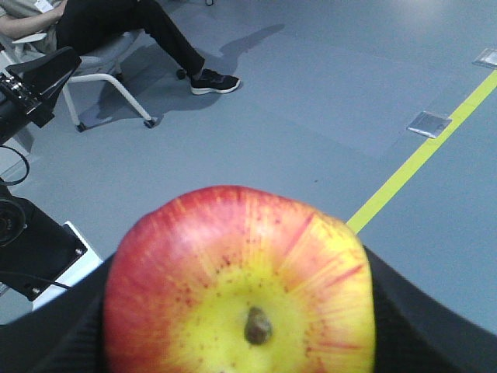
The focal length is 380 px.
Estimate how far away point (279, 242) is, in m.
0.093
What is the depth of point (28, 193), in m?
2.077
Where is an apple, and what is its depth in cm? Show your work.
Position in the image: (235, 279)
Edge pixels: (108, 279), (370, 279)
Apparent span = 370 - 108 = 262 px
Actual span ≈ 6.3 cm
Depth = focal length * actual span / apparent span = 380 * 6.3 / 262 = 9.1 cm
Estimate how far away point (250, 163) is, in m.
1.692
